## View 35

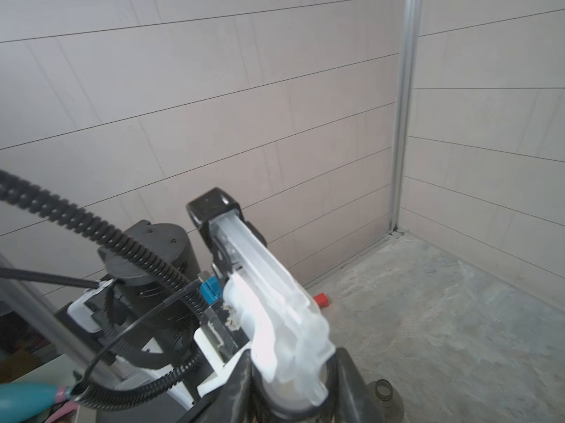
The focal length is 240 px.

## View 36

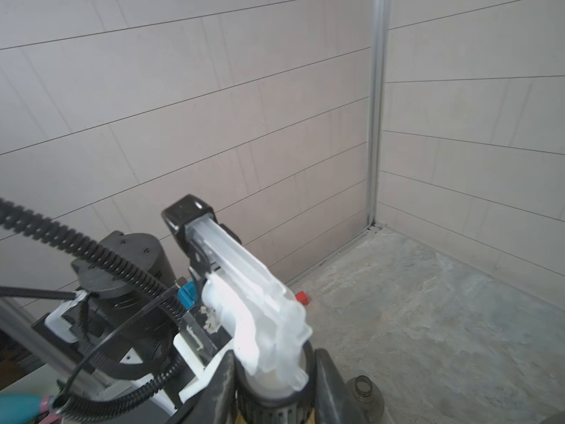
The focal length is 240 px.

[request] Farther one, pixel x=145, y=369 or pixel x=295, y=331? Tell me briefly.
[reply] Pixel x=145, y=369 is farther.
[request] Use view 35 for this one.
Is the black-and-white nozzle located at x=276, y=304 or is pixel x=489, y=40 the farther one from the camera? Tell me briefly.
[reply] Probably pixel x=489, y=40.
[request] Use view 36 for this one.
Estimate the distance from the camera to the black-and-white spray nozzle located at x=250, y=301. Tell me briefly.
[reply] 0.080 m, roughly.
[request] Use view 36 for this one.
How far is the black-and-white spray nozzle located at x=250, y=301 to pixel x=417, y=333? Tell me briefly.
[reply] They're about 0.649 m apart.
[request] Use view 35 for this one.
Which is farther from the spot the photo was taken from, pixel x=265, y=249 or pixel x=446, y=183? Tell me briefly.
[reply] Pixel x=446, y=183, by depth.
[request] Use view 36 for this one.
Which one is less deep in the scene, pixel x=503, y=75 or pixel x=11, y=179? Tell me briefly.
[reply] The nearer one is pixel x=11, y=179.
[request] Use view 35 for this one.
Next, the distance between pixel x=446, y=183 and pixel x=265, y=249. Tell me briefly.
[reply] Just about 0.800 m.
